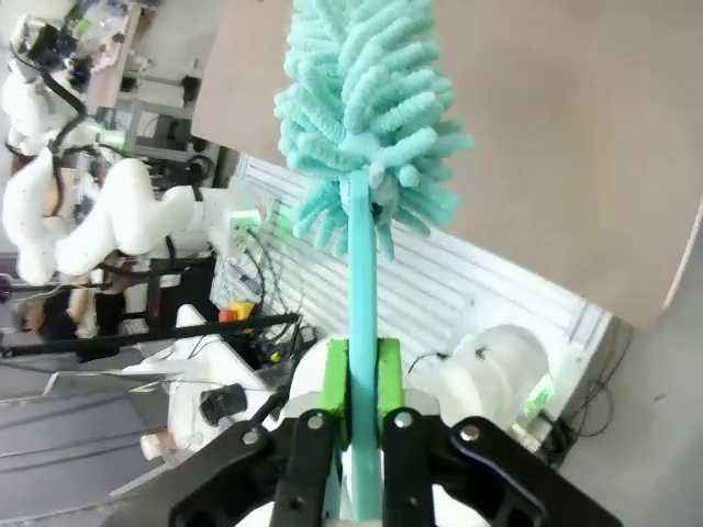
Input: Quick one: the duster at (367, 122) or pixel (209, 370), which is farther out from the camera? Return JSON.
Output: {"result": "pixel (209, 370)"}
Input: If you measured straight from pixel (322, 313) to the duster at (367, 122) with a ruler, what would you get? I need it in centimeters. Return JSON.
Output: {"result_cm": 78.1}
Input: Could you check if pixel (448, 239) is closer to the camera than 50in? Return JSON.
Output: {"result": true}
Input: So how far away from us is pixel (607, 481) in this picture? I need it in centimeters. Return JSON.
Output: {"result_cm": 107.0}
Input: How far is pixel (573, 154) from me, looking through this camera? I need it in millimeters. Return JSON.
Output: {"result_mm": 421}
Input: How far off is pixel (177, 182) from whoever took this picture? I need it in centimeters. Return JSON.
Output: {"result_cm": 236.2}
